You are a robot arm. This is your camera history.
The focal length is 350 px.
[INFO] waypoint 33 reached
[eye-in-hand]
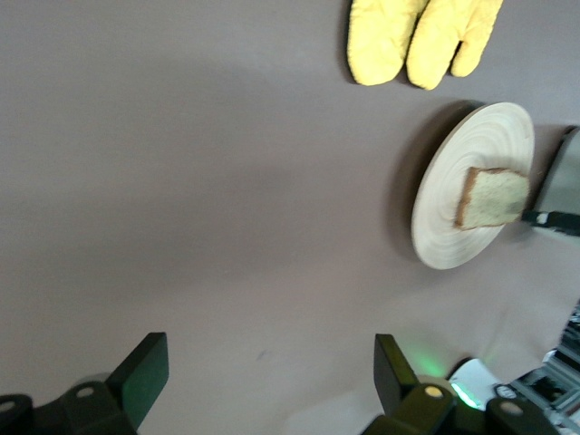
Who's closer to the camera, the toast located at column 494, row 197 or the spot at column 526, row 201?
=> The toast located at column 494, row 197 is in front.
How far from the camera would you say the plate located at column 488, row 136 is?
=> Around 587 mm.
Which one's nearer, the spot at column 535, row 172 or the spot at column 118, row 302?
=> The spot at column 118, row 302 is closest.
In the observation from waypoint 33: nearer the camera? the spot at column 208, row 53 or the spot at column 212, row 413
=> I'd say the spot at column 208, row 53.
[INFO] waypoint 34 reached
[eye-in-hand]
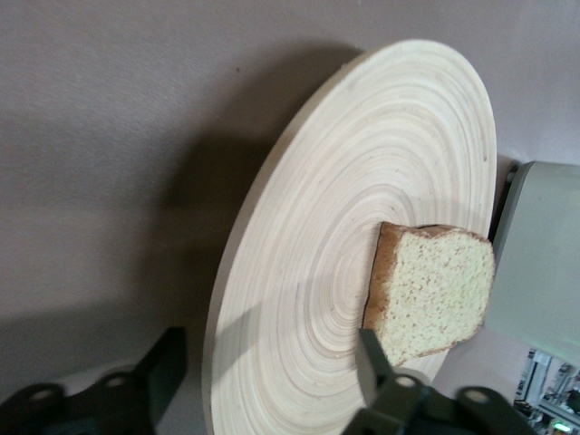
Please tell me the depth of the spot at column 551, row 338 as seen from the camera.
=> Its depth is about 433 mm.
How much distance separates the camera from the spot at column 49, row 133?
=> Estimated at 118 mm.
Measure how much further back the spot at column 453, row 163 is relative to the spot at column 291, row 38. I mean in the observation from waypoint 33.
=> 199 mm behind.
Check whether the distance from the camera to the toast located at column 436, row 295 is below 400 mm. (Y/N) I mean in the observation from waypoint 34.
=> Y
